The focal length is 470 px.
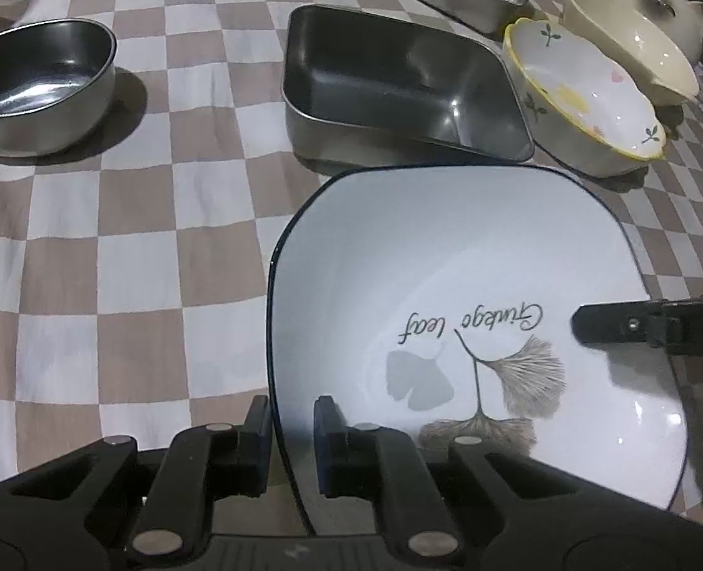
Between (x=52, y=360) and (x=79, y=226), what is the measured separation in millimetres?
66

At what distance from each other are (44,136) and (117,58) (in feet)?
0.310

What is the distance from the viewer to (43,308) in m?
0.171

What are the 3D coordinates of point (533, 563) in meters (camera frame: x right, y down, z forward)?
(0.027, 0.038, 0.054)

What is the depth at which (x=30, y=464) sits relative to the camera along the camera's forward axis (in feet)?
0.467

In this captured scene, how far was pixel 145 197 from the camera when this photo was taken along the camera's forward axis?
208 mm

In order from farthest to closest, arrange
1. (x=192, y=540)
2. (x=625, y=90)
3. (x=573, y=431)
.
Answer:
(x=625, y=90)
(x=573, y=431)
(x=192, y=540)

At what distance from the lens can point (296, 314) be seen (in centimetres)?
16.3

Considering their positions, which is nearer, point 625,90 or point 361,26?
point 361,26

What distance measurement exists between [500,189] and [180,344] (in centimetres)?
15.7

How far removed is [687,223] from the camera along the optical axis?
0.319m

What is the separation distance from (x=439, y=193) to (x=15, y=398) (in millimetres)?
200

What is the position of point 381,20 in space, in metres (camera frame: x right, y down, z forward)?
(0.021, -0.156, 0.245)

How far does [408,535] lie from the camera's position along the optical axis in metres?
0.062

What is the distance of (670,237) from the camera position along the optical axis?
0.302 metres

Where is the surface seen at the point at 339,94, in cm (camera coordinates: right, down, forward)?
(-0.5, -11.6, 26.8)

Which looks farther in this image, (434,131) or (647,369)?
(434,131)

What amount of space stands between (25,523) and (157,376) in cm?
12.6

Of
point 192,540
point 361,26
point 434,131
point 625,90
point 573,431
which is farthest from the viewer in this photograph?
point 625,90

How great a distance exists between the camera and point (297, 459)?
13.9 cm

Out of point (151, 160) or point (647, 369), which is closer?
point (647, 369)

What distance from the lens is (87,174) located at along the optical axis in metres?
0.205

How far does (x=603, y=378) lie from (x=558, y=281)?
54 mm
